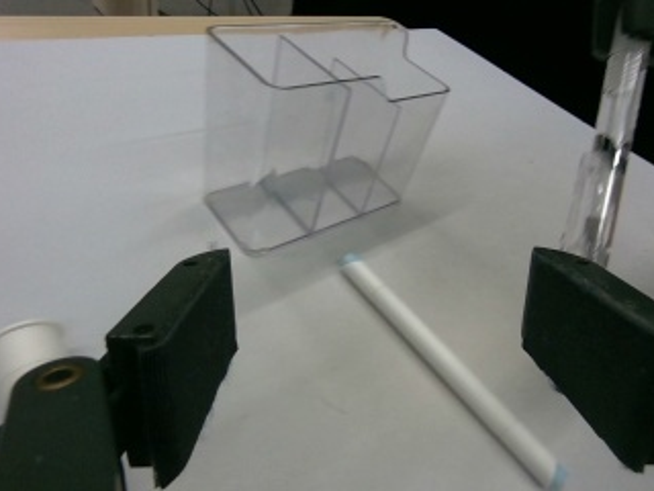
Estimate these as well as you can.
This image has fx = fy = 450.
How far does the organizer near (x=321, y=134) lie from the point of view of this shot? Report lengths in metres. about 0.213 metres
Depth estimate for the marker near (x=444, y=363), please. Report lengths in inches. about 8.5 inches
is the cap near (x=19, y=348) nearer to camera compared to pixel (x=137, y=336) no
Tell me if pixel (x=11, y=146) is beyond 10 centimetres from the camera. yes
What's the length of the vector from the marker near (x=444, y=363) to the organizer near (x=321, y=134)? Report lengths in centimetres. about 12.7 centimetres
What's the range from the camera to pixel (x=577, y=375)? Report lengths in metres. about 0.083 metres
